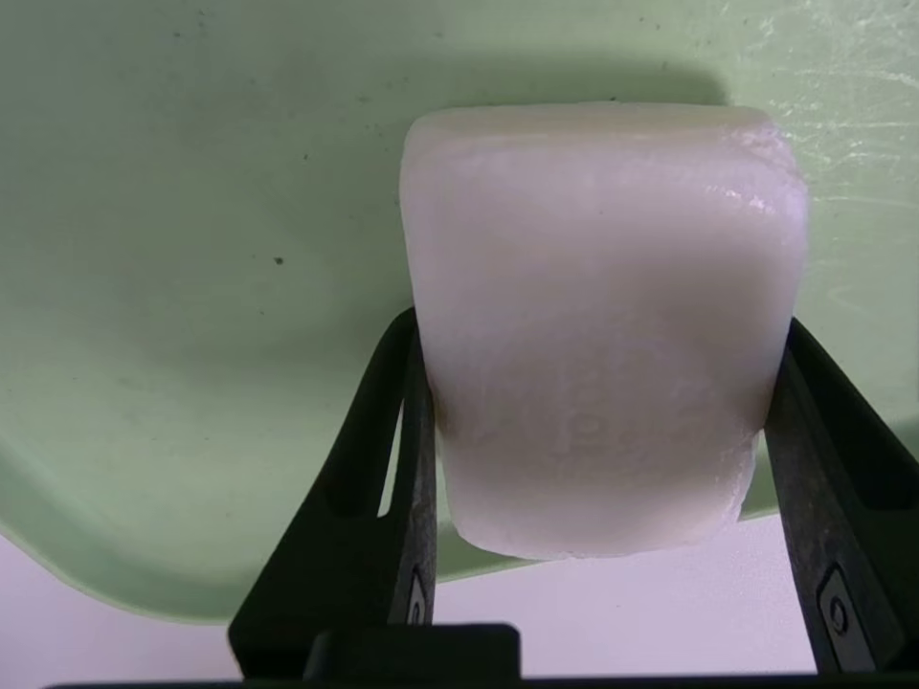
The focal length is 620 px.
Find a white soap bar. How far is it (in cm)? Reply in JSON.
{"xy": [605, 216], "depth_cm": 9.2}
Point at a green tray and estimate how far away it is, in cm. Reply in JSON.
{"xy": [170, 269], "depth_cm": 11.7}
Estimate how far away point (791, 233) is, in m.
0.094
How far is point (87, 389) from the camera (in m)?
0.132
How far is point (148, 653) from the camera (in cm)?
19.4
